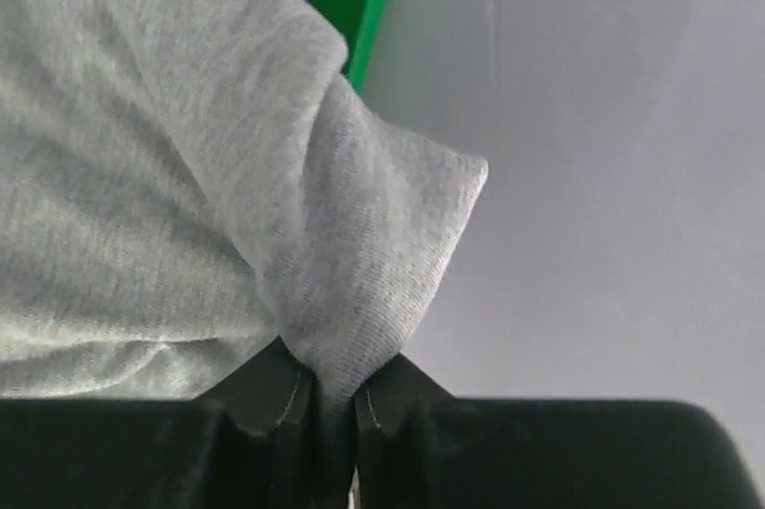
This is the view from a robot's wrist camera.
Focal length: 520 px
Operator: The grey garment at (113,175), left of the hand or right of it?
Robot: left
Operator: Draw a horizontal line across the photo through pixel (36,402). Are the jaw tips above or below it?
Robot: above
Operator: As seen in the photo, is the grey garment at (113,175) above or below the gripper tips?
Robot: above
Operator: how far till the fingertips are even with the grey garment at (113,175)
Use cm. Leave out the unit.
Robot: 4.1
